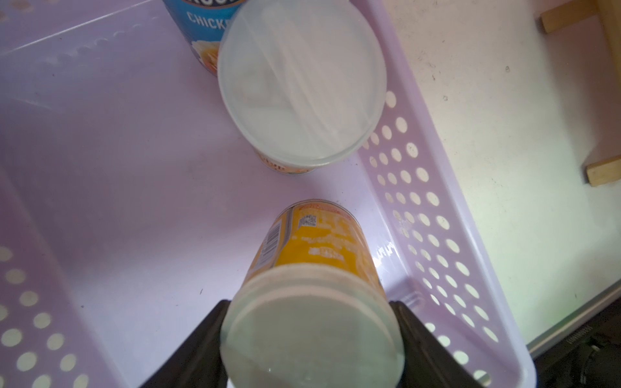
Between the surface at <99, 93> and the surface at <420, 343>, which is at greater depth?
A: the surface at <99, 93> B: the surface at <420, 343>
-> A
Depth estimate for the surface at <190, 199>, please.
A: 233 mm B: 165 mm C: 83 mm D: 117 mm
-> B
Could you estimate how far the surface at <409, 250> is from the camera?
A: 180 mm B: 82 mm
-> A
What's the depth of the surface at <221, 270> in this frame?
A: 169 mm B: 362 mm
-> A
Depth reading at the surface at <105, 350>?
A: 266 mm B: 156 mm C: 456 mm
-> B
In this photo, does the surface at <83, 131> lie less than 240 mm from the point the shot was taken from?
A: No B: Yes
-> B
